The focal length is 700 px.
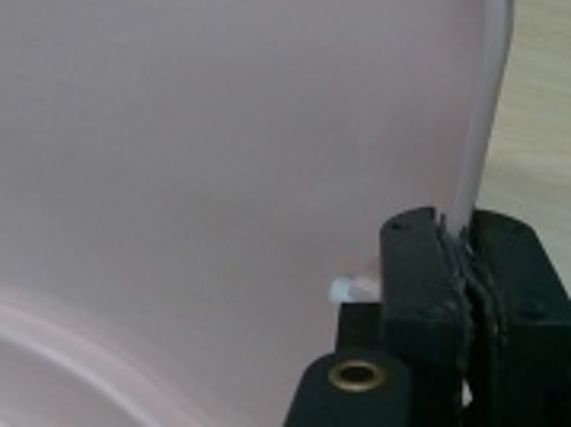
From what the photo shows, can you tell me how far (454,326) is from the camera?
0.079 m

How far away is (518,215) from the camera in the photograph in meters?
0.328

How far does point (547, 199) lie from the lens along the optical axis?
0.329 meters

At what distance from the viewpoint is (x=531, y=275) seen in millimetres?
88

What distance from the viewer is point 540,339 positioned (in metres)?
0.076
